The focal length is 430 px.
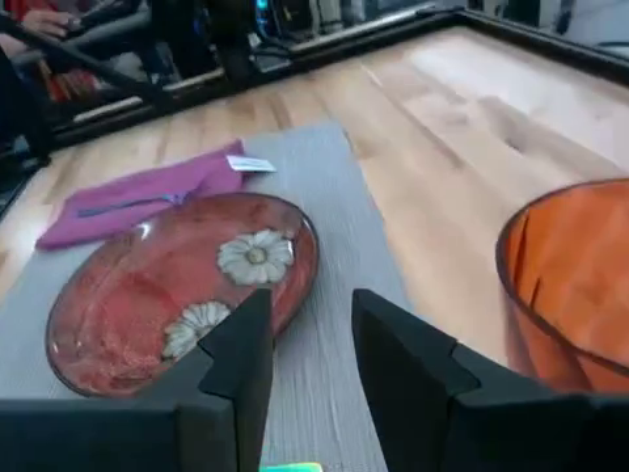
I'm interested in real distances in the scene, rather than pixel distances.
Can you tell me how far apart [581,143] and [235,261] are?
30.7cm

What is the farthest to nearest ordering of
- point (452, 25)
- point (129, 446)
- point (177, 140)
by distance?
point (452, 25) → point (177, 140) → point (129, 446)

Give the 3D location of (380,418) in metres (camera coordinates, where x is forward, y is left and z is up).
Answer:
(0.087, -0.013, -0.037)

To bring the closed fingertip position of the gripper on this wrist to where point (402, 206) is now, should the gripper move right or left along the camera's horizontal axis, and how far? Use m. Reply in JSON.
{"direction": "right", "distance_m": 0.072}

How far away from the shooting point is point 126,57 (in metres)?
1.022

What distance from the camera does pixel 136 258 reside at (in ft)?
1.184

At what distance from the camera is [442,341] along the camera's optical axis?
7.8cm

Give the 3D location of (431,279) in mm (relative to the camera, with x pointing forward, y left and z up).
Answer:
(293, -78, -29)

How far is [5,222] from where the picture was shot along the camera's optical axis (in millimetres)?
511

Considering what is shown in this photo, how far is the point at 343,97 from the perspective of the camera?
1.884 feet

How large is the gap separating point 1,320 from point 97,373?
164 mm

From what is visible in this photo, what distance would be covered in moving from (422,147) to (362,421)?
287 millimetres

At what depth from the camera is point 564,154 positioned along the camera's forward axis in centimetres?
37.3

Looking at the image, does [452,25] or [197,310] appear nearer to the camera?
[197,310]

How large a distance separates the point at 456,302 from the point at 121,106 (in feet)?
2.212

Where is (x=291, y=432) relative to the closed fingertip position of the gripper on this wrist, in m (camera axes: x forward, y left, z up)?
(0.118, 0.013, -0.086)

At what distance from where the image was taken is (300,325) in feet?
0.931

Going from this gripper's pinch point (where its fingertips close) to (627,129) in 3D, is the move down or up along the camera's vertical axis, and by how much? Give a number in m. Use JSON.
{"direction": "up", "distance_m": 0.109}

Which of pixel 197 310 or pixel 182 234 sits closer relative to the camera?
pixel 197 310

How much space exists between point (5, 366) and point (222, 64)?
543 millimetres

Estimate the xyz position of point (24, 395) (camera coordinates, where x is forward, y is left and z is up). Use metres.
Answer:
(0.283, 0.207, -0.114)

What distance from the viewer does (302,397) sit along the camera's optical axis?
242mm

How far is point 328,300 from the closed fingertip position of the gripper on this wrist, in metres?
0.188

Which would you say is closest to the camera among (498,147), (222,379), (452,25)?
(222,379)

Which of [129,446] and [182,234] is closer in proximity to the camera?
[129,446]

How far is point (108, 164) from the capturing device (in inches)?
22.93

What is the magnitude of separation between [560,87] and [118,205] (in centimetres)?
49.5
